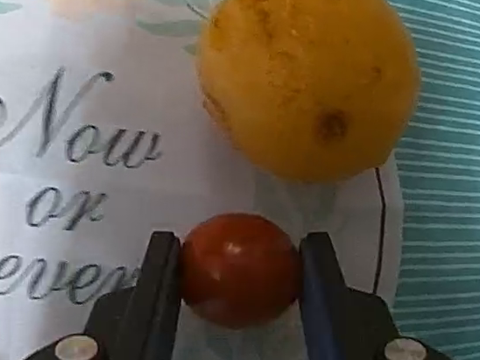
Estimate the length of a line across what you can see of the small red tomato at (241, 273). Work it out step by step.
Actual size ≈ 2.6 cm
Endpoints: (241, 213), (241, 328)
Size in pixels = 328 - 213 = 115 px
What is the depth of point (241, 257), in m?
0.109
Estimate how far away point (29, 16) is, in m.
0.149
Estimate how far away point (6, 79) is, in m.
0.142
